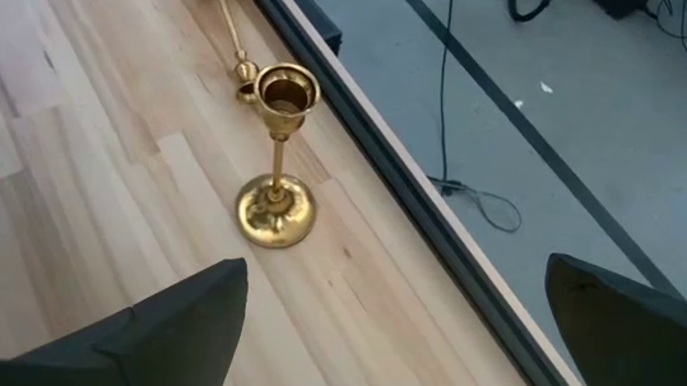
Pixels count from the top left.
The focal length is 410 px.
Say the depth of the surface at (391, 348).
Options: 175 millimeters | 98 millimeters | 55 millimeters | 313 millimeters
313 millimeters
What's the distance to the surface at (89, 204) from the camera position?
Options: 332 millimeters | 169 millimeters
332 millimeters
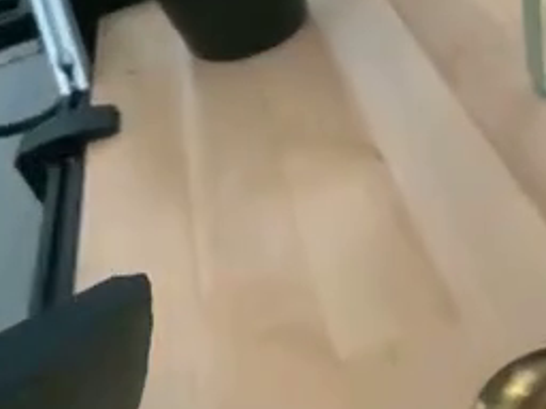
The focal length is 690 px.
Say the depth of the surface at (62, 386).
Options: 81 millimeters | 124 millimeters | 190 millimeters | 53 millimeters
81 millimeters
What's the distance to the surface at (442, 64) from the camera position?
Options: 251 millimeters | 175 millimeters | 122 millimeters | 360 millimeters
360 millimeters
